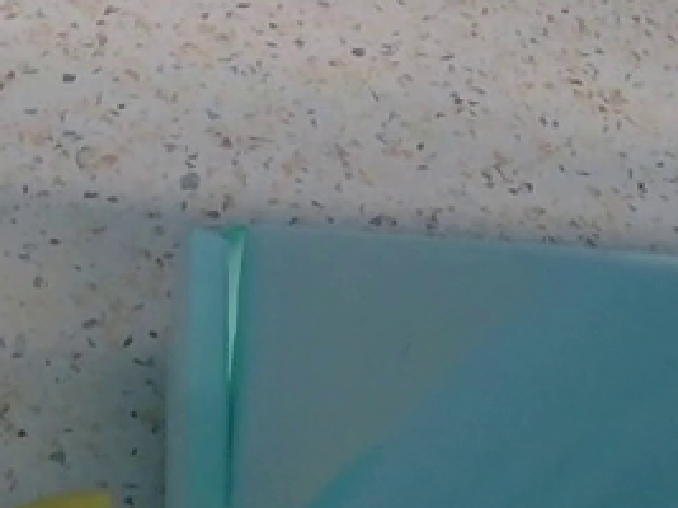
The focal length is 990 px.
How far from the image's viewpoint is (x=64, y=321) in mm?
191

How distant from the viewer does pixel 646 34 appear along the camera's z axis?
0.942ft

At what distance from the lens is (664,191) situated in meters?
0.26

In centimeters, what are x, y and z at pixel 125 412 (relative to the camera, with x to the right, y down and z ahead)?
(-4.0, 3.0, 18.5)

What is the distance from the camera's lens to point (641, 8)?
0.29 meters

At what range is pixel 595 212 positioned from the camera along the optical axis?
9.64 inches

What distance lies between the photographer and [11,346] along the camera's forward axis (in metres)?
0.18

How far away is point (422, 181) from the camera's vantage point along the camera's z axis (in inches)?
9.26

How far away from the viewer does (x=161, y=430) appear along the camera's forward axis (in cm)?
18.7

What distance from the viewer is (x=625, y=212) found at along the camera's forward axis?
0.25 m
